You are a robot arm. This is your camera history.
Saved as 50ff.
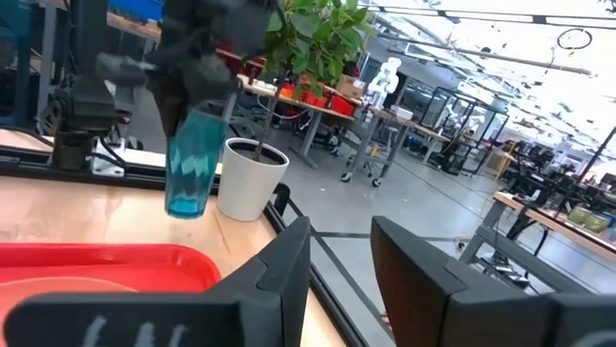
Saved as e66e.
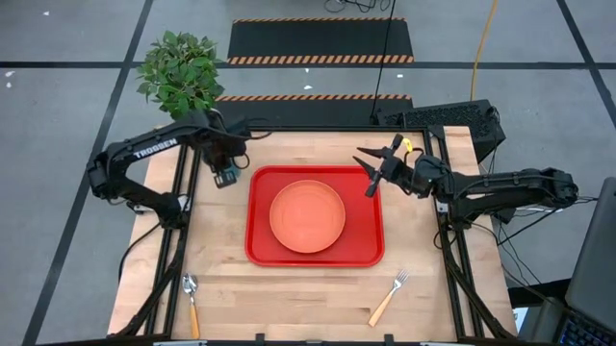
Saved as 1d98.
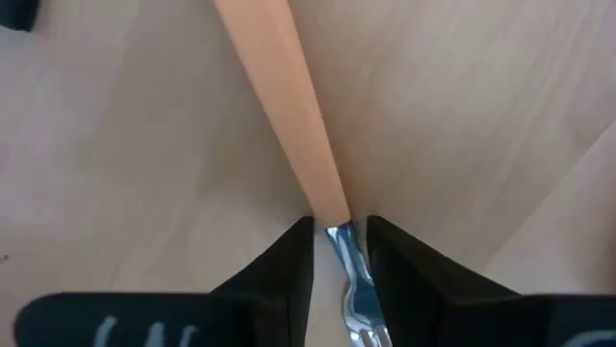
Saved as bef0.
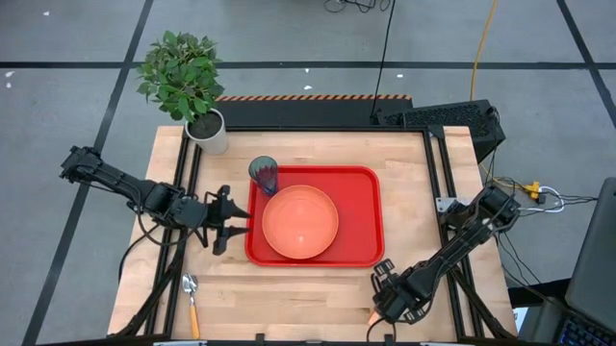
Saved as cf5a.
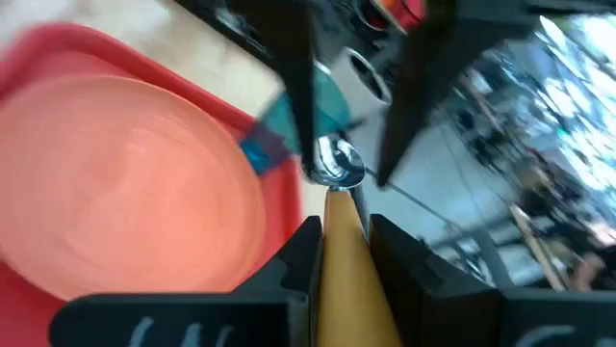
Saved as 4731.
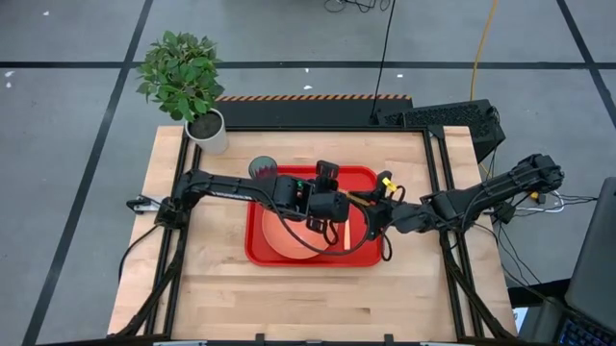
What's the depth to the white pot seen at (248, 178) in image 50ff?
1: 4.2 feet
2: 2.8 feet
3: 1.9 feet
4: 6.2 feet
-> 3
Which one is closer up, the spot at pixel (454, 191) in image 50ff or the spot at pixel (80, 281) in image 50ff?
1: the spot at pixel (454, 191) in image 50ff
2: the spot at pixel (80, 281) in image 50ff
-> 2
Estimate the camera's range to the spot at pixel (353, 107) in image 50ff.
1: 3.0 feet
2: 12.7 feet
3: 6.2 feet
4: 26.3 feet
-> 2
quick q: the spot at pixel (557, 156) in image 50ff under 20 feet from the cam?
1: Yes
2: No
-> 1
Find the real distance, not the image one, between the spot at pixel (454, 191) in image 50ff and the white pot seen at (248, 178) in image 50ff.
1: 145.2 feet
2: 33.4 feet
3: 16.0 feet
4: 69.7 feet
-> 3
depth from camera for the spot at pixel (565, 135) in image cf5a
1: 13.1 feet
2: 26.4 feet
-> 1
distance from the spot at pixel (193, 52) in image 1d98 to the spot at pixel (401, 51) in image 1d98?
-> 0.2 feet
